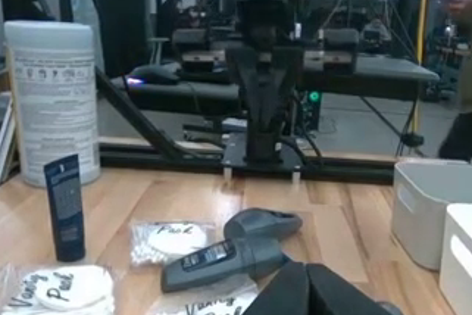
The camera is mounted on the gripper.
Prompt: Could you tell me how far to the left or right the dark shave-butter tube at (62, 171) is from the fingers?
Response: Left: 201 mm.

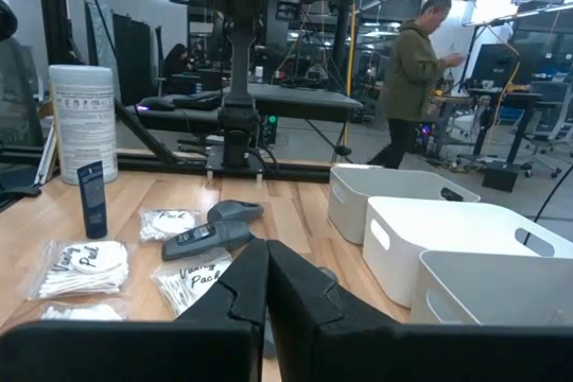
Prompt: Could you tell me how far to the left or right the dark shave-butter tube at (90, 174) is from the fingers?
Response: Left: 201 mm.

